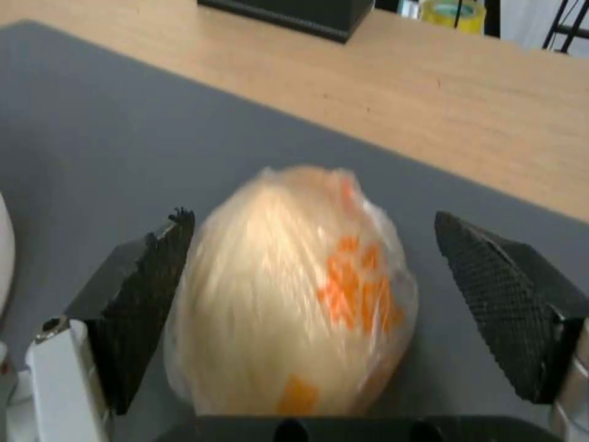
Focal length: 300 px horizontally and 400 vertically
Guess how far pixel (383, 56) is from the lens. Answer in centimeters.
Its depth is about 30.6 centimeters.
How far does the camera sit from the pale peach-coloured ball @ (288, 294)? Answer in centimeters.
Its depth is about 9.0 centimeters.
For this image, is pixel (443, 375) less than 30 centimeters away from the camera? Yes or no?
Yes
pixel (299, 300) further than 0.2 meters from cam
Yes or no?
No
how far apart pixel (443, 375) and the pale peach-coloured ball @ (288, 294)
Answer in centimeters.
roughly 7.9 centimeters
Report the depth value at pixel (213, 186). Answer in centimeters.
Close to 18.4 centimeters.
